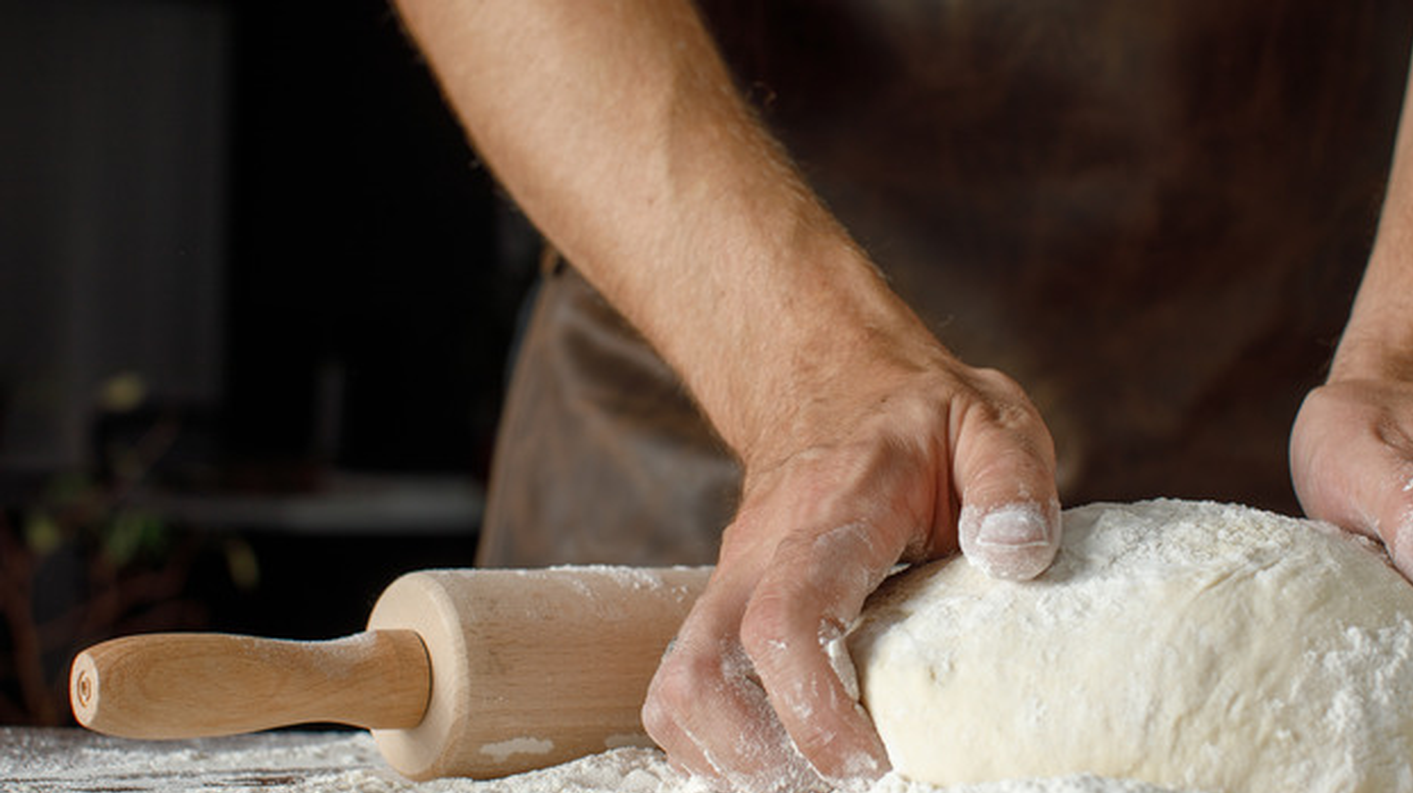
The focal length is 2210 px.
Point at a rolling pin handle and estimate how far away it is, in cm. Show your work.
Pixel: (251, 685)
Edge pixels: (69, 689), (428, 680)
Apparent size = √((428 - 69)² + (689 - 680)²) = 359 px
True size ≈ 11.7 cm
Depth = focal length × true size / apparent size = 2210 × 11.7 / 359 = 72.0 cm
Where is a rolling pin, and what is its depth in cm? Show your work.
Pixel: (419, 671)
Edge pixels: (73, 703), (669, 644)
Apparent size = √((669 - 73)² + (703 - 644)²) = 599 px
True size ≈ 20.4 cm
Depth = focal length × true size / apparent size = 2210 × 20.4 / 599 = 75.3 cm
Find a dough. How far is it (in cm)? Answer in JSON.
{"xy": [1196, 669], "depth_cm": 66.0}
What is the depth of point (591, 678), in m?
0.765
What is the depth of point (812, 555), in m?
0.681
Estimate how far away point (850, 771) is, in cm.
68.0
